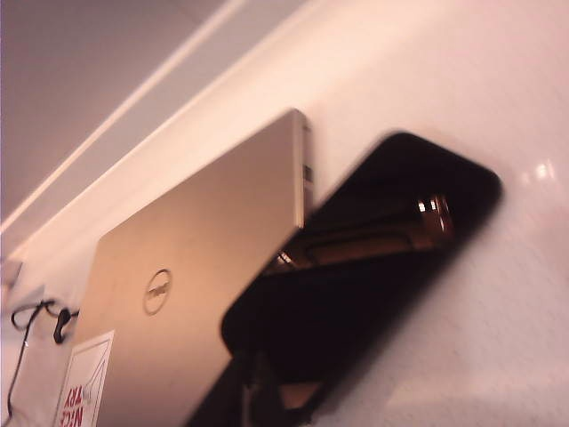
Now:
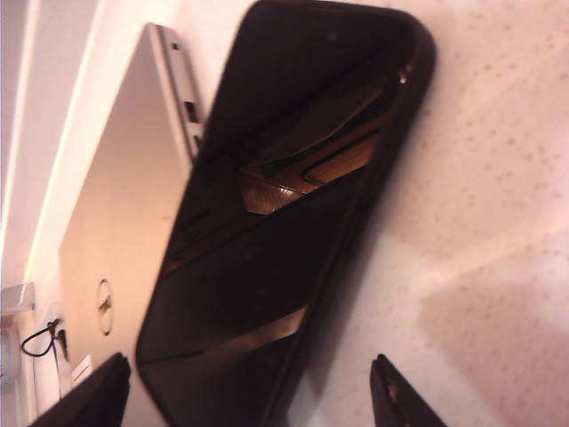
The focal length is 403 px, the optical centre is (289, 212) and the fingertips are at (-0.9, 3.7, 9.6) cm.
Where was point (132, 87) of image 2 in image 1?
[263, 142]
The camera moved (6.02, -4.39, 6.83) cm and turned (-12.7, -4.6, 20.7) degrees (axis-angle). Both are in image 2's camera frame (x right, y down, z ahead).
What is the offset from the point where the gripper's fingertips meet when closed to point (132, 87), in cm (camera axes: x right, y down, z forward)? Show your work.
Match in image 1: (263, 142)
Lens distortion: small
Corrected for the turn = (263, 142) rotated by (12.7, 4.6, -20.7) degrees = (253, 56)
Shift in x = 253 - 132 = 121 px
Pixels from centre = 253 - 289 = -36 px
Depth = (focal length · move right - pixels from centre · move ahead) / shift = (403 · 6.02 - (-36) · 6.83) / 121 = (2426.06 - (-245.88)) / 121 = 2671.94 / 121 = 22.1 cm
Right of the camera = (x - centre x) · depth / focal length = (132 - 289) · 22.1 / 403 = -8.6 cm
Down from the camera = (y - centre y) · depth / focal length = (87 - 212) · 22.1 / 403 = -6.9 cm
From the fingertips = (right, down, depth) - fingertips = (-8.6, -6.9, 22.1) - (-0.9, 3.7, 9.6) = (-7.7, -10.6, 12.5) cm
Between the fingers? no
